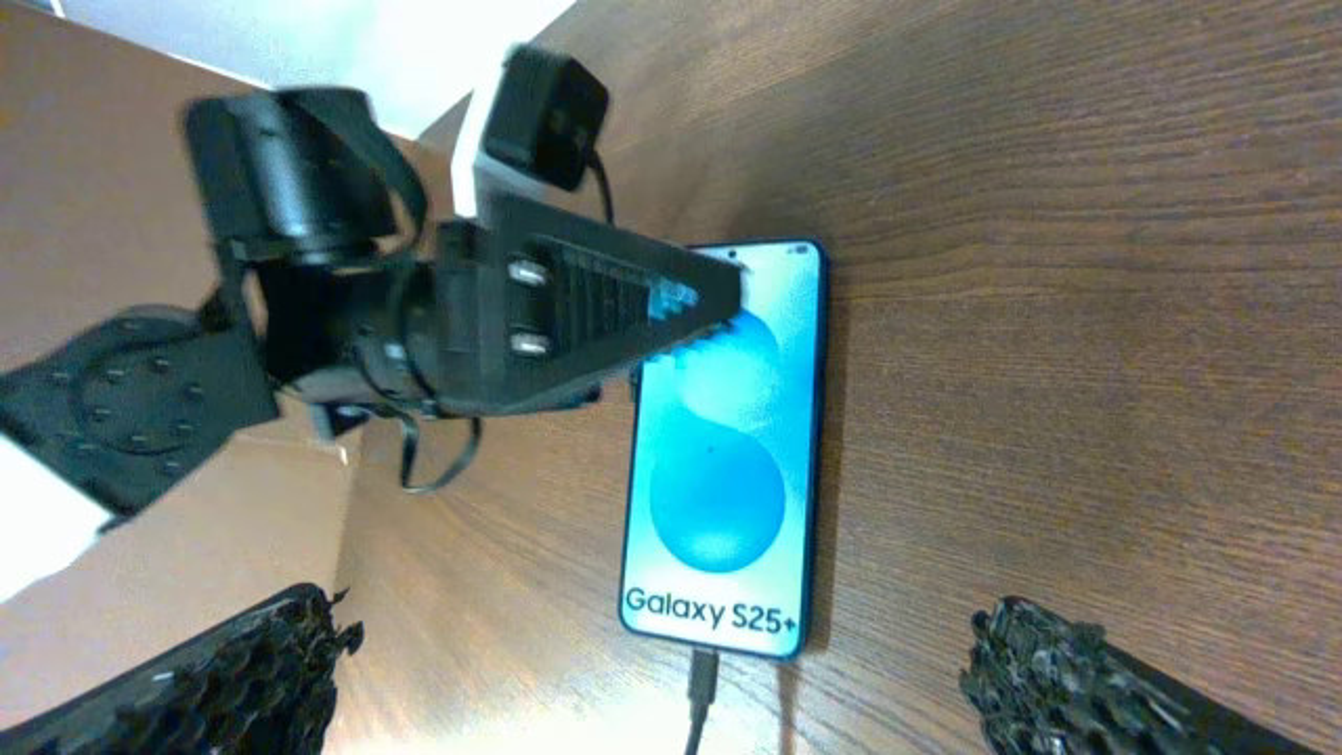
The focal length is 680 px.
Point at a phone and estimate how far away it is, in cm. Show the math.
Pixel: (716, 577)
Endpoints: (711, 645), (737, 243)
Size in the image = √((737 - 711)² + (645 - 243)²) = 403 px
Real size ≈ 16.2 cm
Distance from the camera = focal length × real size / size in the image = 680 × 16.2 / 403 = 27.3 cm
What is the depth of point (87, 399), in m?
0.23
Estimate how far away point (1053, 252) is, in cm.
20.0
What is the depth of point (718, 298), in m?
0.24
